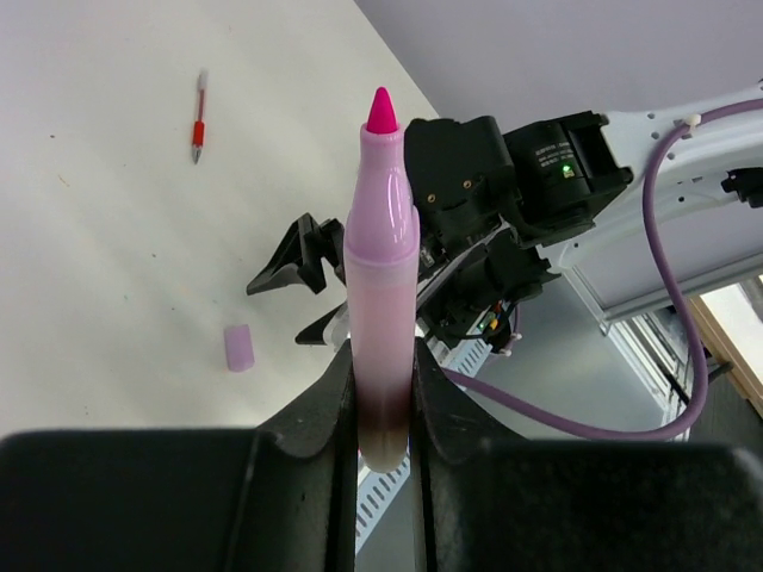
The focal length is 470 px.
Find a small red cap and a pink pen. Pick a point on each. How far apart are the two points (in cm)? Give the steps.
Small red cap: pixel (383, 122), depth ≈ 7.7 cm
Pink pen: pixel (383, 237), depth ≈ 8.4 cm
Gap across the image ≈ 1.9 cm
Depth gap = 8.4 - 7.7 = 0.7 cm
Total distance = √(gap across the image² + depth gap²) = √(1.9² + 0.7²) = 2.0 cm
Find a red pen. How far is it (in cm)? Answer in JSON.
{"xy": [197, 143], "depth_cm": 49.6}
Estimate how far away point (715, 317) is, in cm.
101.3
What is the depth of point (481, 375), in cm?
63.7
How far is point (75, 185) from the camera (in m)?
0.414
